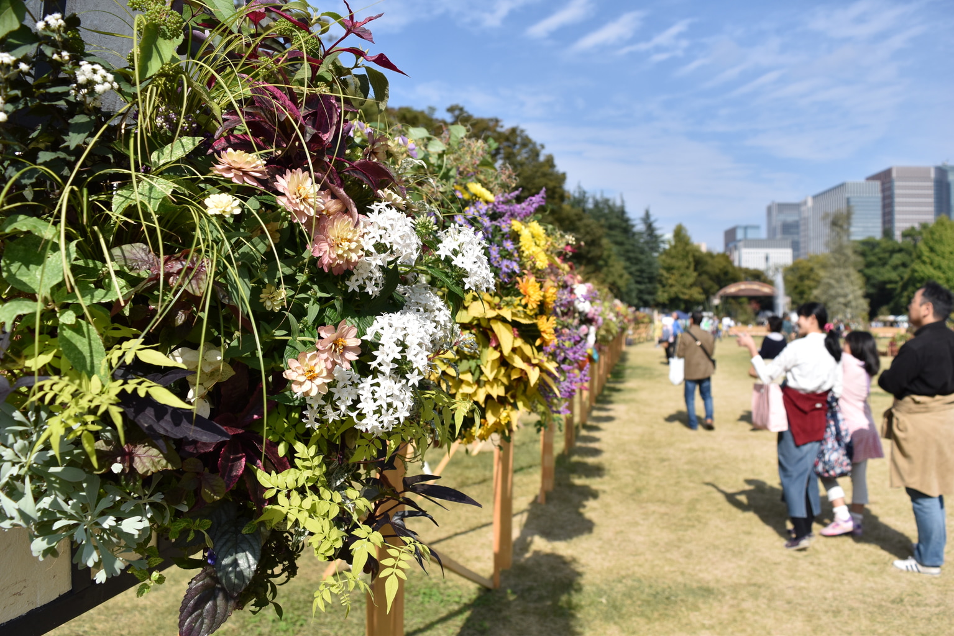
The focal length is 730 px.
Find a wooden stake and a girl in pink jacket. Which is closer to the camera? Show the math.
Wooden stake: pixel (503, 509), depth ≈ 386.3 cm
Girl in pink jacket: pixel (857, 432), depth ≈ 475.8 cm
Comparison: 386.3 < 475.8
Closer: wooden stake
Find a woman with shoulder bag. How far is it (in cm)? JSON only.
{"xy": [802, 411], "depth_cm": 439.2}
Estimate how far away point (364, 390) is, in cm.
157.7
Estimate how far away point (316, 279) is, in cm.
160.6
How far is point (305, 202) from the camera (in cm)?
153.5
